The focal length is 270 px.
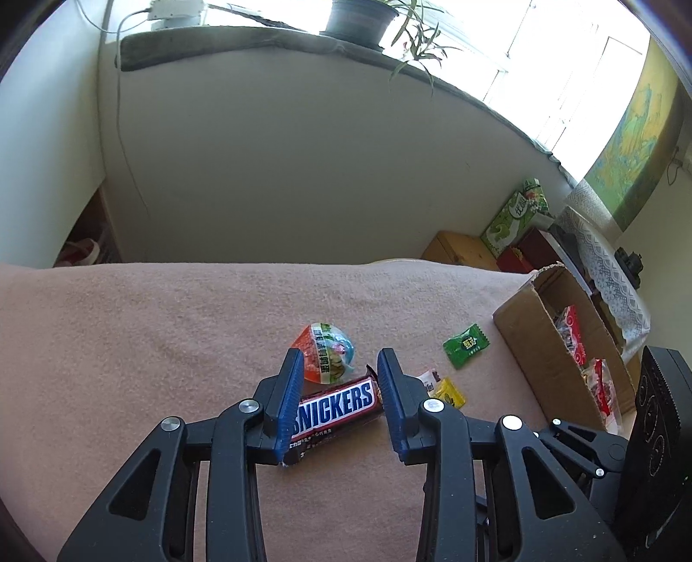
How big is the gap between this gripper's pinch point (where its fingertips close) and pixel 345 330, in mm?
60

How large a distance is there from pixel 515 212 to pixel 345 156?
24.58 inches

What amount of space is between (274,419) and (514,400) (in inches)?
8.79

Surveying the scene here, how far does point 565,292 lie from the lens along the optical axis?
0.901 ft

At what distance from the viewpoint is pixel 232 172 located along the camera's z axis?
0.49 metres

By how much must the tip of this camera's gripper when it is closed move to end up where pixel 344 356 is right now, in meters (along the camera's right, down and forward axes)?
(0.003, 0.008, 0.030)

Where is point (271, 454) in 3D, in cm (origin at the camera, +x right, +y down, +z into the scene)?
(-2.0, 4.9, 6.5)

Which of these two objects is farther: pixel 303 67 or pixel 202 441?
pixel 303 67

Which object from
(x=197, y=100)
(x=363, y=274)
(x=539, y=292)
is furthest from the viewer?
(x=197, y=100)

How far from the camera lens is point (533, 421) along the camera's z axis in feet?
0.59

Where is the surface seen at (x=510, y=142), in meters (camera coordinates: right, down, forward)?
(0.489, -0.420, 0.570)

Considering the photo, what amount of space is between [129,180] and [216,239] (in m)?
0.28

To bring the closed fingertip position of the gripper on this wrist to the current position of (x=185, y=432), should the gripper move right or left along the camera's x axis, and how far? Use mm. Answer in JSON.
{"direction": "left", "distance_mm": 48}

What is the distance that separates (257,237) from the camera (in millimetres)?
657

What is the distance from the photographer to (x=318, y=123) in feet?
1.50

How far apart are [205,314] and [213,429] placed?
0.11 meters

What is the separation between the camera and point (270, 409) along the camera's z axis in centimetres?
7.6

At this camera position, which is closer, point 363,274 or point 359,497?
point 359,497

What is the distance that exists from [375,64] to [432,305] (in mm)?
467

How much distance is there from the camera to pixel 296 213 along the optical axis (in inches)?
24.82

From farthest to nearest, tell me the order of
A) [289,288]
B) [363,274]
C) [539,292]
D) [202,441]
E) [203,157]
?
[203,157] → [539,292] → [363,274] → [289,288] → [202,441]

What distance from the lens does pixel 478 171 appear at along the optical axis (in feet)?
2.13

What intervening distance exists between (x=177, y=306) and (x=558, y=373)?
0.31 m

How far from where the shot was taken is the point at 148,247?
1.853 ft

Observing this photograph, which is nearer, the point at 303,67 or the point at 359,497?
the point at 359,497

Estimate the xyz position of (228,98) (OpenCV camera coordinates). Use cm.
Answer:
(-20.6, -34.5, 36.4)

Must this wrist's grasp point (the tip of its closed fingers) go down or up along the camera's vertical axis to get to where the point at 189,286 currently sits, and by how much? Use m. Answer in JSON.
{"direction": "up", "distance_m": 0.035}
